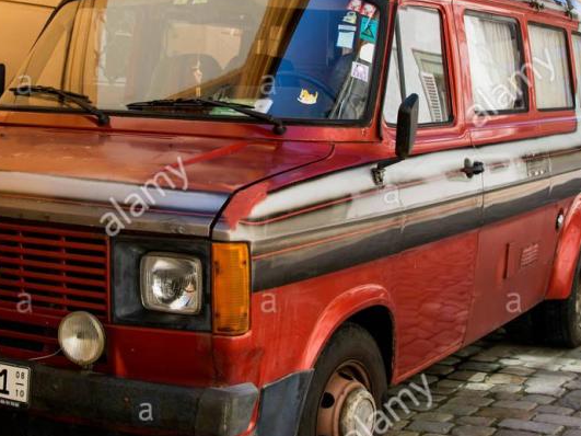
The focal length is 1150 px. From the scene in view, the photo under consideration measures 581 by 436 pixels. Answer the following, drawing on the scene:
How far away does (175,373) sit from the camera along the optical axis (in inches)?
160

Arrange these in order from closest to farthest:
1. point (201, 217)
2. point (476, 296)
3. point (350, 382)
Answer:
point (201, 217) < point (350, 382) < point (476, 296)

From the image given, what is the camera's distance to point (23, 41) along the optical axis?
25.1ft

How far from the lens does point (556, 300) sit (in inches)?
305

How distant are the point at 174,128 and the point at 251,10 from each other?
0.71 meters

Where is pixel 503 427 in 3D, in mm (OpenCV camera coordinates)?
(1126, 1107, 6102)

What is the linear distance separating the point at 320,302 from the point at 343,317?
172 millimetres

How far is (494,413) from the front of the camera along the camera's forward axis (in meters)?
6.38

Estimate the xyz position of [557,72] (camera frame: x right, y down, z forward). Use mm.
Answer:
(1743, -947, 7588)

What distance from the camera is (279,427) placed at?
4.23m

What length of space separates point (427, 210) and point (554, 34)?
275 cm

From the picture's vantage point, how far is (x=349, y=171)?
4.73 m

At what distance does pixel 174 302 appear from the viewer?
4.05m

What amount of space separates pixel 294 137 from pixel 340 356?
932 mm

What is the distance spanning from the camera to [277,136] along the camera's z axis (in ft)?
15.8

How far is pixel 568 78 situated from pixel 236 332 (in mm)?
4519

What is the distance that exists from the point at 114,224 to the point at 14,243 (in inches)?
19.8

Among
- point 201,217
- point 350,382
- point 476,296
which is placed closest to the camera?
point 201,217

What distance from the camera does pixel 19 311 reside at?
4334 mm

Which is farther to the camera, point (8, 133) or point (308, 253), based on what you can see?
point (8, 133)

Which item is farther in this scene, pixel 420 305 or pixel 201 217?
pixel 420 305

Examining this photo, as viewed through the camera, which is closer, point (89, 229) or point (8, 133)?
point (89, 229)

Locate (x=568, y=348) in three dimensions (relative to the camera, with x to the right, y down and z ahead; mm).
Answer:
(1919, 904, 8004)
